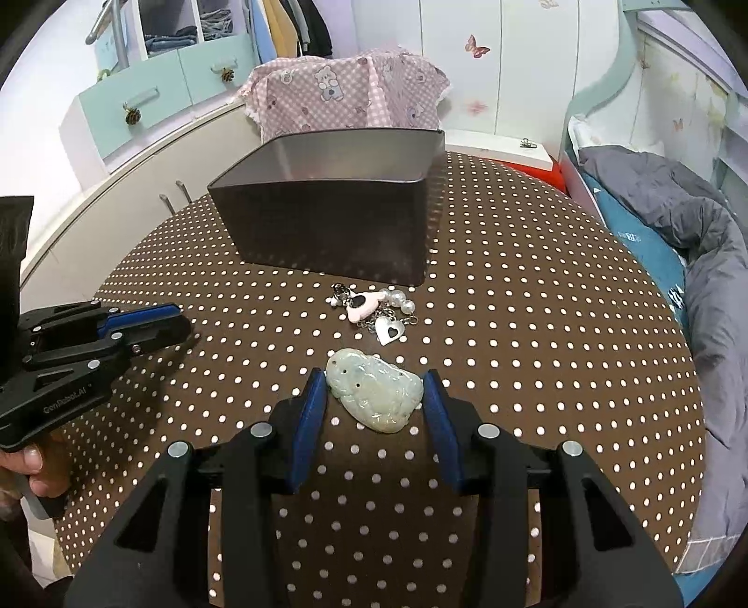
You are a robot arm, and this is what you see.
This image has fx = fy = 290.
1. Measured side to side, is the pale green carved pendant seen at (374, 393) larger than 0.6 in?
Yes
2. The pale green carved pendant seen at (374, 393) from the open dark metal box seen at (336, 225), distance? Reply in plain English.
3.6 in or so.
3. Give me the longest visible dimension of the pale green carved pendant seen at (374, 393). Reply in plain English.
Looks like 1.6 in.
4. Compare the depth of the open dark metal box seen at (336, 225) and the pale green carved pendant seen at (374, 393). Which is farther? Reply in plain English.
That's the open dark metal box.
